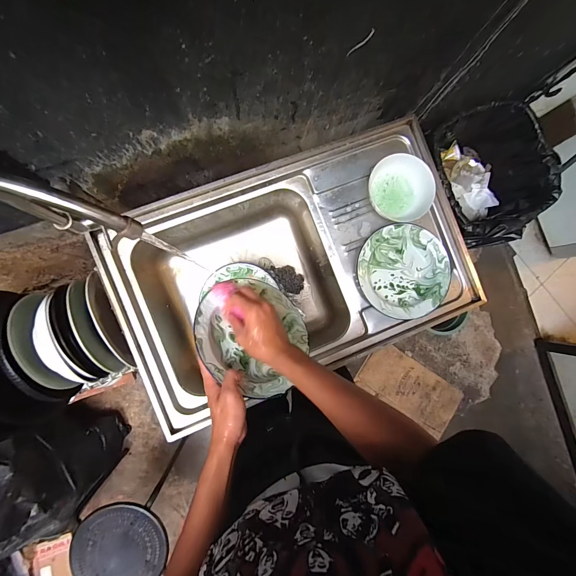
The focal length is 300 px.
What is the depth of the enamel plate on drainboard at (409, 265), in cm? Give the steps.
Edges: (404, 223), (404, 320)
Real size ~ 22.1 cm
Size in pixels = 320 - 223 = 97 px
Distance from the camera = focal length * real size / size in pixels = 300 * 22.1 / 97 = 68.4 cm
